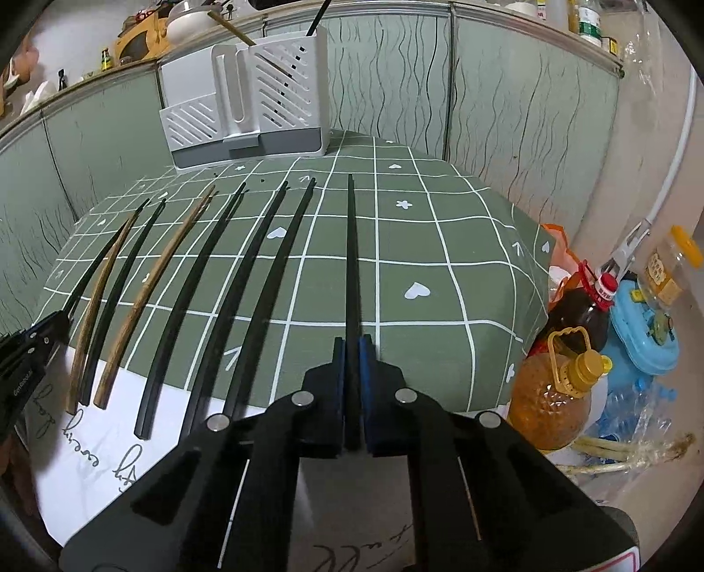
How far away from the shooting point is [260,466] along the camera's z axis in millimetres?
51

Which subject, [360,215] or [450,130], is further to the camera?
[450,130]

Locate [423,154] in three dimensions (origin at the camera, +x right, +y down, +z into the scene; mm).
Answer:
(100, -170, 326)

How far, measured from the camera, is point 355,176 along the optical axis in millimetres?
271

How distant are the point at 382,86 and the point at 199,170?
44.1 centimetres

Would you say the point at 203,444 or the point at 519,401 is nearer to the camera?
the point at 203,444

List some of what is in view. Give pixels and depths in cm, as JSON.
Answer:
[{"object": "others", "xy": [235, 287], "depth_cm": 15.8}, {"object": "holder", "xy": [247, 97], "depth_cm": 26.3}, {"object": "dark bottle", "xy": [581, 304], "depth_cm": 35.2}]

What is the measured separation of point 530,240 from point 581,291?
0.26 m

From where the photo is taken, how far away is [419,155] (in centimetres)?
32.4

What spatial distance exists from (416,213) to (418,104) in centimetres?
46.2

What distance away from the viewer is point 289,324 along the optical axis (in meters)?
0.14

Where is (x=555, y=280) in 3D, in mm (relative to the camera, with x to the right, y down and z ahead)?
(443, -3, 460)

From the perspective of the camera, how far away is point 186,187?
11.11 inches

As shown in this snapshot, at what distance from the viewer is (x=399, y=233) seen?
0.640 ft

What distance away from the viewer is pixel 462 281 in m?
0.16

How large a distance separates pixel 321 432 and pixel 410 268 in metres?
0.12

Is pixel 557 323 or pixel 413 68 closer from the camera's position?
pixel 557 323

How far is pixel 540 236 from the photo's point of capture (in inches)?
9.58
